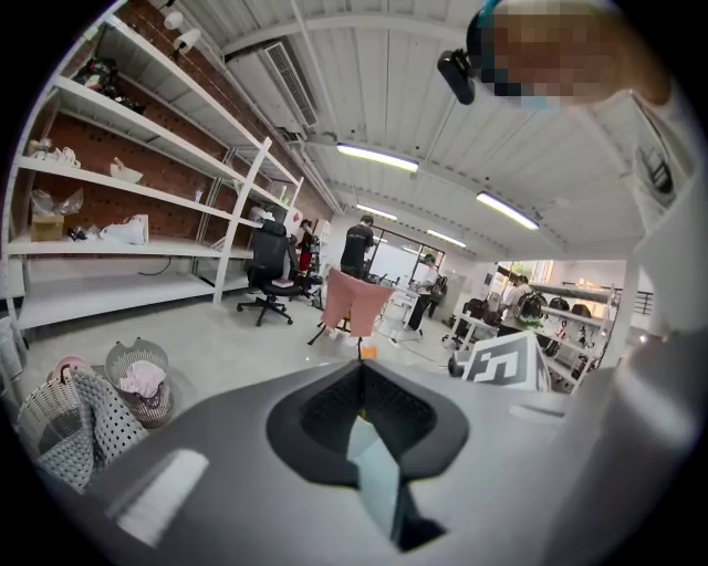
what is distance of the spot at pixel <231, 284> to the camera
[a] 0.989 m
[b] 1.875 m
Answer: b
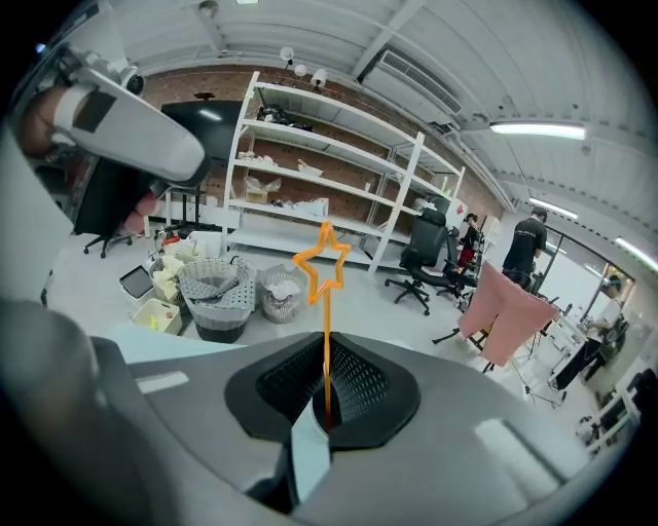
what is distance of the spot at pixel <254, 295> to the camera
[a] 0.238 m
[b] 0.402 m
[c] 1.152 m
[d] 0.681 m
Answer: d
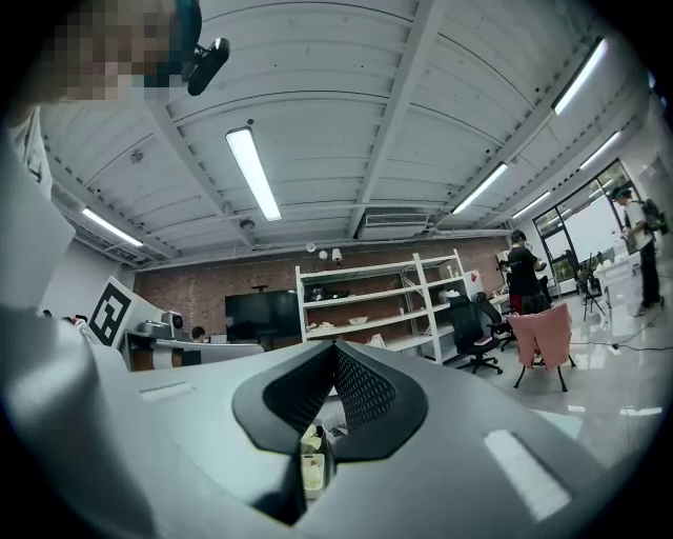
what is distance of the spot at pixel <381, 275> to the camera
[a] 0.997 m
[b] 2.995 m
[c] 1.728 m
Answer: b
